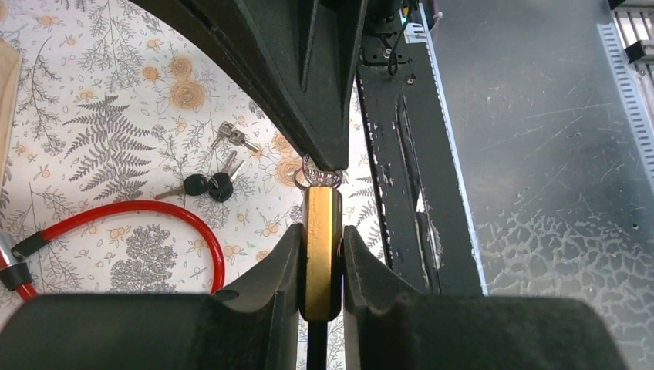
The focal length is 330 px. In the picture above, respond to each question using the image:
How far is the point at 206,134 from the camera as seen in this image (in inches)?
16.93

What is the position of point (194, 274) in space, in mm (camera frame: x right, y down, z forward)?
(-158, 102, 391)

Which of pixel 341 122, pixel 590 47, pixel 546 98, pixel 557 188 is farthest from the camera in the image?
pixel 590 47

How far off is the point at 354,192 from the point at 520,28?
42.1cm

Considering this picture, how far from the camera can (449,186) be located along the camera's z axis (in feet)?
1.538

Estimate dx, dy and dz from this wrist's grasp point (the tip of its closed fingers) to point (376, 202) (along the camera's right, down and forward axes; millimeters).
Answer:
(68, 0, 305)

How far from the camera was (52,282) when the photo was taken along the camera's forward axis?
364 mm

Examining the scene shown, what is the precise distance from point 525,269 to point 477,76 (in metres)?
0.300

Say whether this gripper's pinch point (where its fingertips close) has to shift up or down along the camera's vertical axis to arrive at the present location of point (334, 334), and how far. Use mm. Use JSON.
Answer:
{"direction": "down", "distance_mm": 159}

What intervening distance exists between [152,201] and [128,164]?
0.197 feet

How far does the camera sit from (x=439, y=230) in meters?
0.452

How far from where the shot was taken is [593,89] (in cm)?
55.9

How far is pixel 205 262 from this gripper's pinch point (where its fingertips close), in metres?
0.295

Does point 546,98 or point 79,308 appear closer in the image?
point 79,308

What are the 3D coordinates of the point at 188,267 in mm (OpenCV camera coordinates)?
(-166, 94, 392)

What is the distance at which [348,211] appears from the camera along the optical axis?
44.0 cm

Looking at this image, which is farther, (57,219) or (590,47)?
(590,47)

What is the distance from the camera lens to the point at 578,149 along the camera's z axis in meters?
0.525

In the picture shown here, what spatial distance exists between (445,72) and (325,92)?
0.445 meters

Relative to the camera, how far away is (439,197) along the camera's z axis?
1.518ft

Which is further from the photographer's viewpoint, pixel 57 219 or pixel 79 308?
pixel 57 219

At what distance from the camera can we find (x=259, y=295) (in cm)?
7.3

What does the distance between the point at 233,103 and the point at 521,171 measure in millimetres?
432

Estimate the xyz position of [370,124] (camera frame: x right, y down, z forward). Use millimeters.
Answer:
(60, -91, 472)

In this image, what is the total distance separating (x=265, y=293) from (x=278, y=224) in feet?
1.147

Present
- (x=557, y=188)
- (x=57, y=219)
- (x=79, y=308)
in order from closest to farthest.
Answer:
(x=79, y=308) < (x=57, y=219) < (x=557, y=188)

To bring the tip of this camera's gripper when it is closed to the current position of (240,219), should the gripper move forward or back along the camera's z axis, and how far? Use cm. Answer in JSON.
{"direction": "forward", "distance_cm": 26.5}
